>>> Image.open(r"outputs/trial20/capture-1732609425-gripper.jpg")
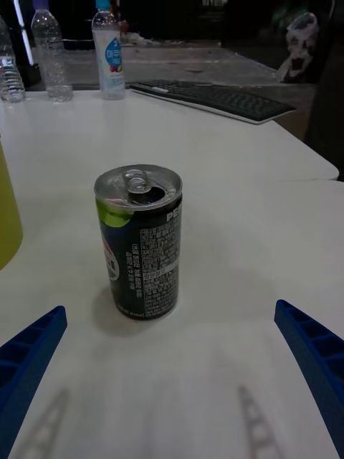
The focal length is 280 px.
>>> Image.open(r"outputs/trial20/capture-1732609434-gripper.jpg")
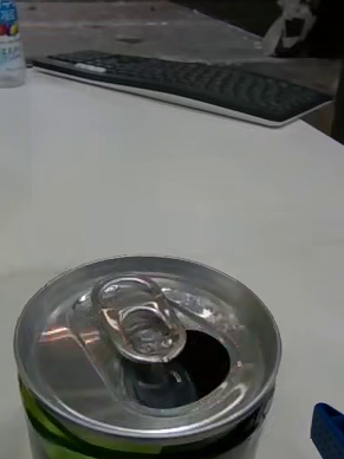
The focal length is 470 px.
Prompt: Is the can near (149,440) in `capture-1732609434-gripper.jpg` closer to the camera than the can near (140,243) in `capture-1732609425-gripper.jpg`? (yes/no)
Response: Yes

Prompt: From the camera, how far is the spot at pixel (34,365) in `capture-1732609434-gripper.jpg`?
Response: ~83 mm

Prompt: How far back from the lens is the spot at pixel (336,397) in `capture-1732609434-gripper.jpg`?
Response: ~207 mm

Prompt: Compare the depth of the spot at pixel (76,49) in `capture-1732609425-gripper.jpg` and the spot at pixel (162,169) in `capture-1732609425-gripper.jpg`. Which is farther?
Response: The spot at pixel (76,49) in `capture-1732609425-gripper.jpg`

